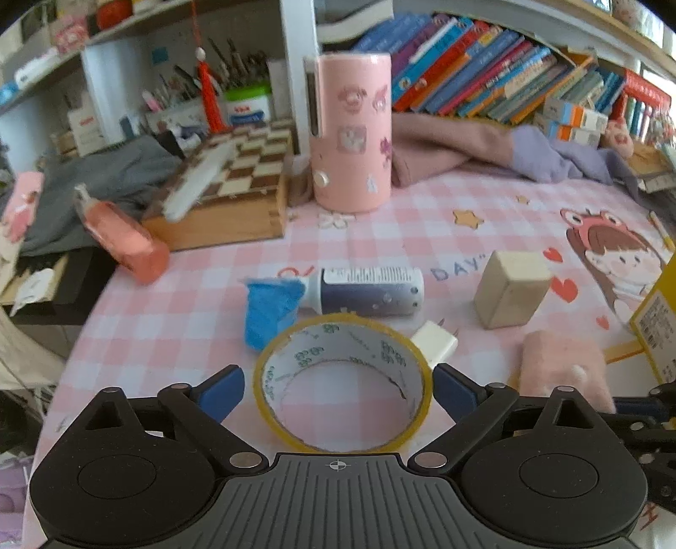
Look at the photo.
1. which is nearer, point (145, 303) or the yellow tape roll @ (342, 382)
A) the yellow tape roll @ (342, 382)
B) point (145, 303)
A
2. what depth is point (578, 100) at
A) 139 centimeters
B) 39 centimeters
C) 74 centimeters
B
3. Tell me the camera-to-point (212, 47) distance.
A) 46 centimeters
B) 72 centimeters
A
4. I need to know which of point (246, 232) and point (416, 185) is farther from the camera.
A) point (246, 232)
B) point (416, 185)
B
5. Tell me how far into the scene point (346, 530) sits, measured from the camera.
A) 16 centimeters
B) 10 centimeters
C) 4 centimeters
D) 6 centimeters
C
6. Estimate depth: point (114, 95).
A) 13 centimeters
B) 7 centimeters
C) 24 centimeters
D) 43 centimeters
D
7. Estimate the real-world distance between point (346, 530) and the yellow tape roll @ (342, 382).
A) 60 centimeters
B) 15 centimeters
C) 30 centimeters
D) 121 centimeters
B
